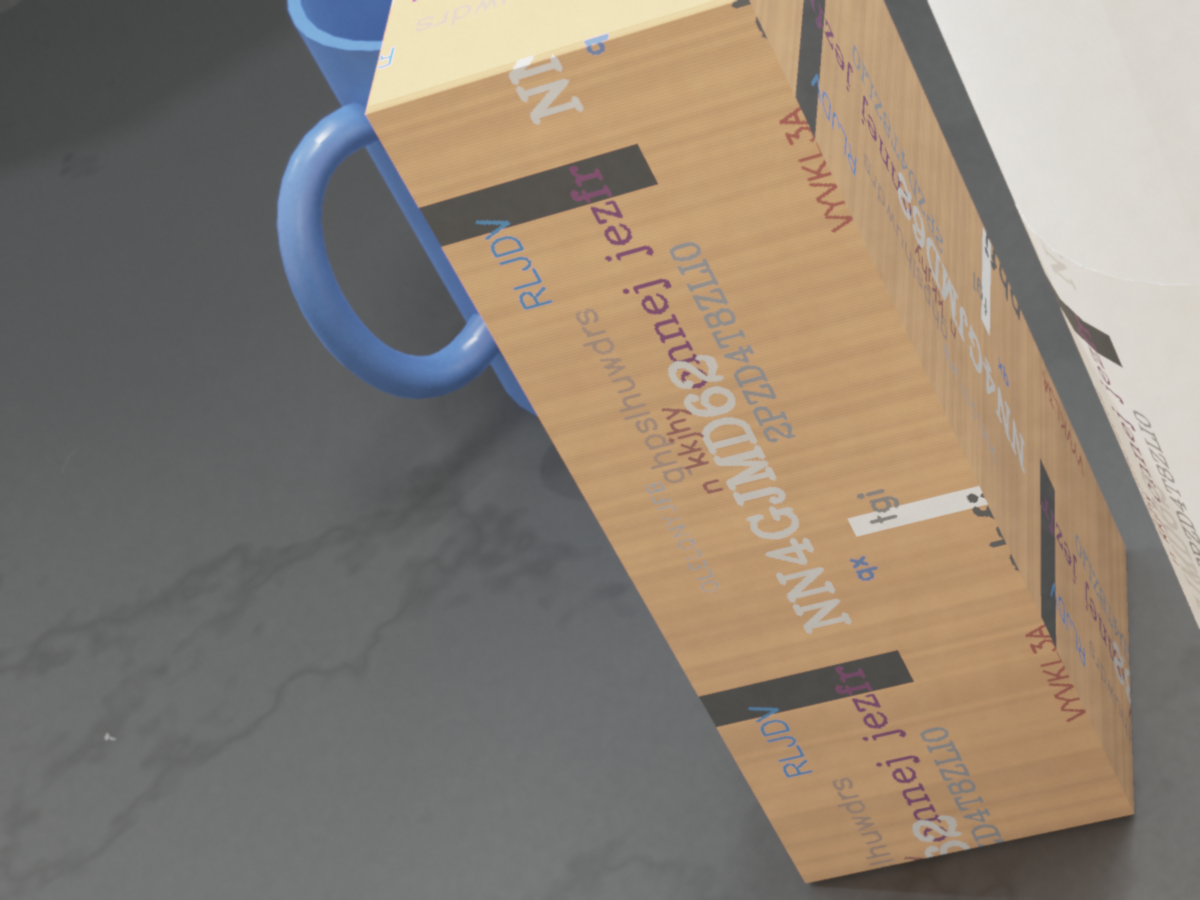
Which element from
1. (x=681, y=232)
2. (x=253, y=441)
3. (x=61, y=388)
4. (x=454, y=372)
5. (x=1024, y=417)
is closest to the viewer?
(x=681, y=232)

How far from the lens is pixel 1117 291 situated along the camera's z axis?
506 mm

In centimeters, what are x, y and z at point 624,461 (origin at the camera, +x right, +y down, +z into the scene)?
(0.4, 0.2, 58.9)

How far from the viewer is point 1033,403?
0.642 meters

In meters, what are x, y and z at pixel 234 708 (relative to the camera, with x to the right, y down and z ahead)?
(-0.084, 0.059, 0.774)

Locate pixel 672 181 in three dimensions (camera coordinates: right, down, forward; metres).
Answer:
(0.012, -0.044, 0.547)

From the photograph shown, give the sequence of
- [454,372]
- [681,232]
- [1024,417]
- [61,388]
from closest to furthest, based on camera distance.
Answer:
[681,232] → [1024,417] → [454,372] → [61,388]

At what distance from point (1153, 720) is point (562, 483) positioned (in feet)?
0.596

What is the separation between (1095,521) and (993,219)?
141 mm

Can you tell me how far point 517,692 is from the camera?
73.7 cm

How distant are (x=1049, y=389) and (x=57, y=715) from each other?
0.269 meters

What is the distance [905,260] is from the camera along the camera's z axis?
57.5 cm

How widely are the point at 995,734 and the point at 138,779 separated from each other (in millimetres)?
231

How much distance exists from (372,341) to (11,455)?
0.541ft

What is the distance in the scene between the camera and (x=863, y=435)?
57.9 cm

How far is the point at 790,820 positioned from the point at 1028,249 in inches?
7.35

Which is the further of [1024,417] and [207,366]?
[207,366]

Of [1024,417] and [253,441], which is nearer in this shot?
[1024,417]

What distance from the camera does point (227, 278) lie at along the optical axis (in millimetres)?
913

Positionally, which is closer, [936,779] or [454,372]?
[936,779]

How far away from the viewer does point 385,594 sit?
2.567 ft

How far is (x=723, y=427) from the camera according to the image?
0.581m

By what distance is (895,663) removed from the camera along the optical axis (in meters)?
0.616
